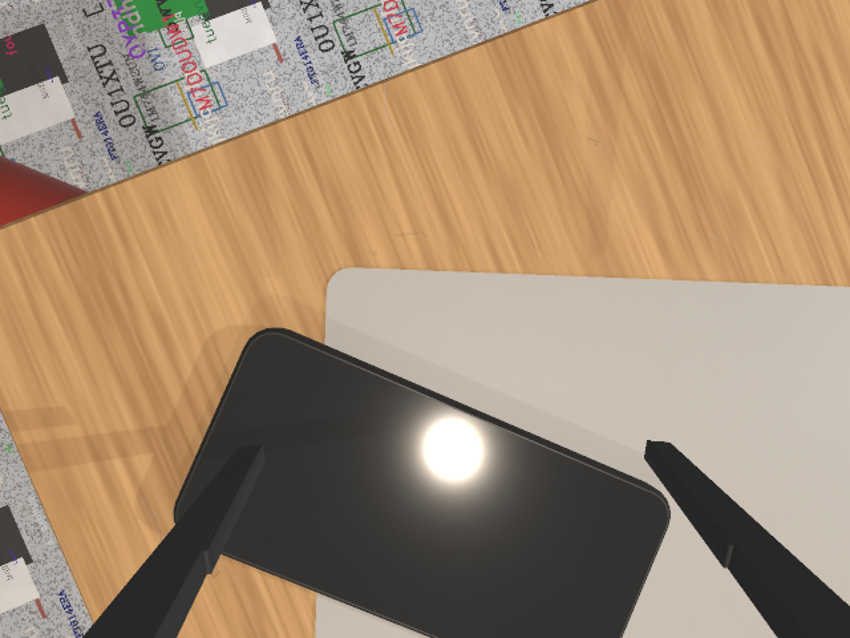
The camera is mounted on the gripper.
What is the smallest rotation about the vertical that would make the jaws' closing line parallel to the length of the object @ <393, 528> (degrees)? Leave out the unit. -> 24
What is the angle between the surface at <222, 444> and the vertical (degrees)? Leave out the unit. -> 90
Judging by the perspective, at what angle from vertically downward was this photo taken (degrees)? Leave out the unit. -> 3
